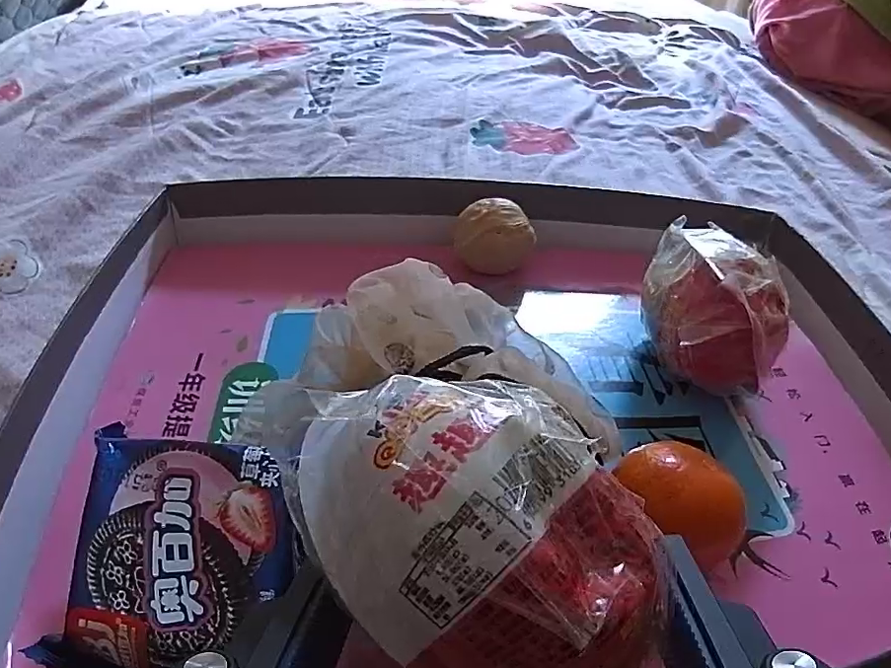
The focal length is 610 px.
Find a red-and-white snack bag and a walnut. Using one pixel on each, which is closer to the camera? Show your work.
Red-and-white snack bag: at (506, 531), depth ≈ 8.4 cm
Walnut: at (495, 235), depth ≈ 24.3 cm
Compare the depths: 8.4 < 24.3
Closer to the camera: red-and-white snack bag
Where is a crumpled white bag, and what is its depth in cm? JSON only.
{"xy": [417, 324], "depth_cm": 14.6}
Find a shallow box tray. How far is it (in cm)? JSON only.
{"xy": [60, 346], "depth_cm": 15.7}
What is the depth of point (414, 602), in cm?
8.4
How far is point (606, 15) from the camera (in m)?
0.699
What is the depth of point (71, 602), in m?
0.096
